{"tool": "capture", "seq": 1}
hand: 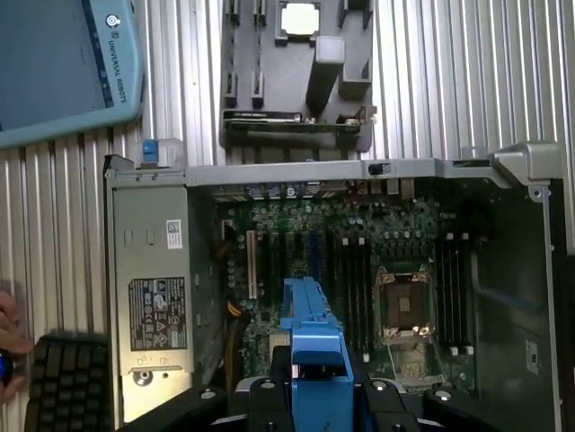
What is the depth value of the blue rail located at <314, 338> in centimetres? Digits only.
11.2
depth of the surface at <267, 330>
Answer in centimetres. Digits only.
46.4
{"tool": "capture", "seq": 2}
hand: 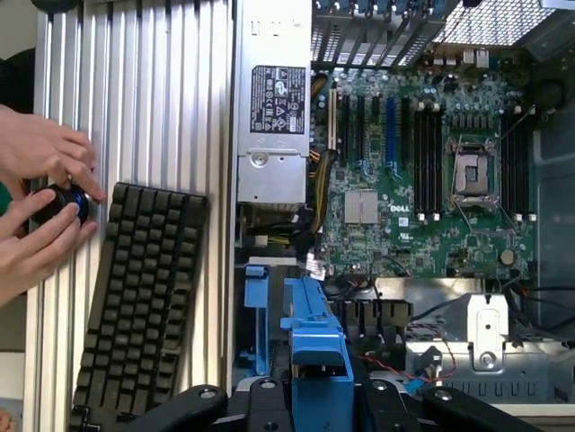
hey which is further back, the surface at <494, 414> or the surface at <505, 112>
surface at <505, 112>
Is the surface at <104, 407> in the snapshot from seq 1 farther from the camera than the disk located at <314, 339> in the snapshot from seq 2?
Yes.
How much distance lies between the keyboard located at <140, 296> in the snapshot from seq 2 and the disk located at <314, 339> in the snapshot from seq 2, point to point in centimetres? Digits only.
39.7
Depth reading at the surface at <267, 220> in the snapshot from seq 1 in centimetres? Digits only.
46.6
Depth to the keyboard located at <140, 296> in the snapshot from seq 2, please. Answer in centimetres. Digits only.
45.1
